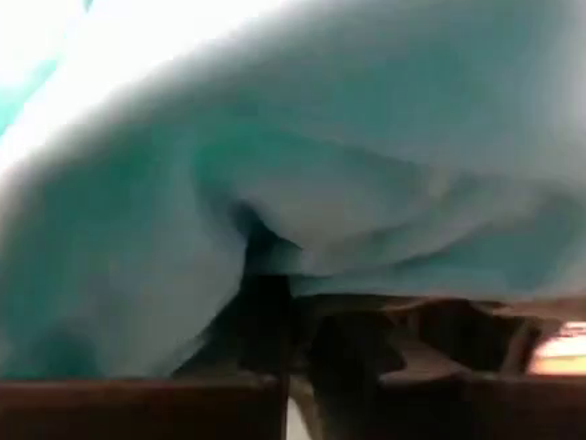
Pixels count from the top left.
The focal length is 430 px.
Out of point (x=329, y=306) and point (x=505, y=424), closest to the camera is point (x=505, y=424).
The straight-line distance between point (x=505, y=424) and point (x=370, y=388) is 2.4 cm.
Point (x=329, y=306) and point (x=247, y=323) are 1.8 cm apart.
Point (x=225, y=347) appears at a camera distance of 6.3 cm.
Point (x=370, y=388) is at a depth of 5.9 cm.
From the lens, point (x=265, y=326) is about 7.1 cm away.
